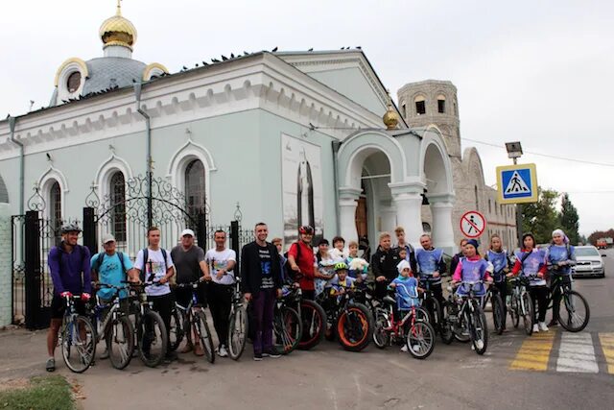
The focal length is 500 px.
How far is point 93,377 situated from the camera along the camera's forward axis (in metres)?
6.07

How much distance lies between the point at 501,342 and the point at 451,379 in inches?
96.6

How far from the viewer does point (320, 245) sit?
818 centimetres

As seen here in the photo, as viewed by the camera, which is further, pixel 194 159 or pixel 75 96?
pixel 75 96

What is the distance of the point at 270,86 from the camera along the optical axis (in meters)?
13.6

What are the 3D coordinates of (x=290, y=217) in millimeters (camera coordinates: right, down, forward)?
(-472, 351, 14203)

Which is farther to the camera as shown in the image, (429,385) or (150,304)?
(150,304)

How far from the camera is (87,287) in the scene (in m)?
6.71

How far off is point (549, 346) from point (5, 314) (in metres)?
9.12

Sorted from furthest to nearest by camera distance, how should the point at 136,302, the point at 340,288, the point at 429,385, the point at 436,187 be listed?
1. the point at 436,187
2. the point at 340,288
3. the point at 136,302
4. the point at 429,385

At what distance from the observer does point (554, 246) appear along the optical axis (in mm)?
8672

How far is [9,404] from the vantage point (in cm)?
460

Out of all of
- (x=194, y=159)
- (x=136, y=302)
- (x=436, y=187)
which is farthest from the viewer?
(x=436, y=187)

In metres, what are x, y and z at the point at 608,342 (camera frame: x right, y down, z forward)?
(4.38, 1.99, 7.33)

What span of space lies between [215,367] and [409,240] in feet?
33.8

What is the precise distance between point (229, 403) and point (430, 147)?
14843 mm

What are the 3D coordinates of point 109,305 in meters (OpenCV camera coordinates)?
(-2.68, 1.37, 6.87)

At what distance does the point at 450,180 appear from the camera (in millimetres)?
19281

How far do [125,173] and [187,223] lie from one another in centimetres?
319

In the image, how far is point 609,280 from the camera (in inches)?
706

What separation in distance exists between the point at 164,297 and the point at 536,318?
6311mm

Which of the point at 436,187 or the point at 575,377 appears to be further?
the point at 436,187

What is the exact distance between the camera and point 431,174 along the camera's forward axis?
63.8 ft
